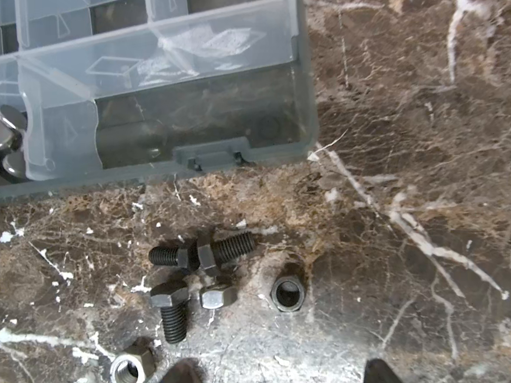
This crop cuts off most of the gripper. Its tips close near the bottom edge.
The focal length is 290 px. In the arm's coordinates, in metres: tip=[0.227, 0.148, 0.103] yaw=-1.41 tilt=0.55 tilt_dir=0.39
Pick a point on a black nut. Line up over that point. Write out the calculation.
Black nut: at (287, 294)
Going straight down, the gripper lands at: (299, 310)
Error right in the image ≈ -0.008 m
Error up in the image ≈ 0.007 m
Image right, in the arm's axes = (cos(yaw), sin(yaw)) = (cos(-1.41), sin(-1.41)) = (0.160, -0.987)
Image up, in the arm's axes = (-sin(yaw), cos(yaw)) = (0.987, 0.160)
Move = error right × image right + error up × image up = -0.008 × (0.160, -0.987) + 0.007 × (0.987, 0.160) = (0.006, 0.009) m
Target = tip + move = (0.227, 0.148) + (0.006, 0.009) = (0.233, 0.157) m
Length of the move = √(0.006² + 0.009²) = 0.011 m
Lined up before moving (within 0.02 m)? 0.011 < 0.02, so yes
